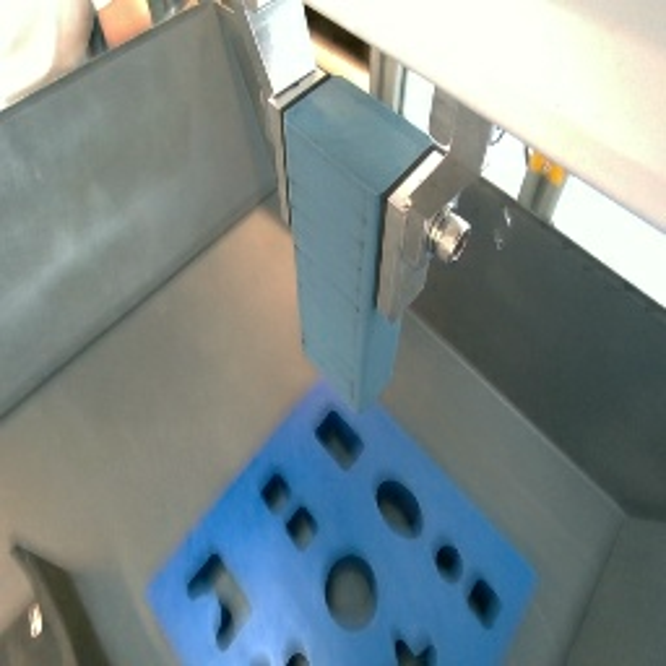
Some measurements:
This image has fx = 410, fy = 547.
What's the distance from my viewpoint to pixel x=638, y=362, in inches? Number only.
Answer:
12.8
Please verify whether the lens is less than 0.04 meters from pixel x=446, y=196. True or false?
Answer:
False
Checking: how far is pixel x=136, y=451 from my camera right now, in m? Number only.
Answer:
0.430
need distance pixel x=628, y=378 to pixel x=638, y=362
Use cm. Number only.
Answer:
1.5
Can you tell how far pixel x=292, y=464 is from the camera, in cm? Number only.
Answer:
37.0
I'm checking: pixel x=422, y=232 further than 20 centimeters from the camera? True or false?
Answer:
False
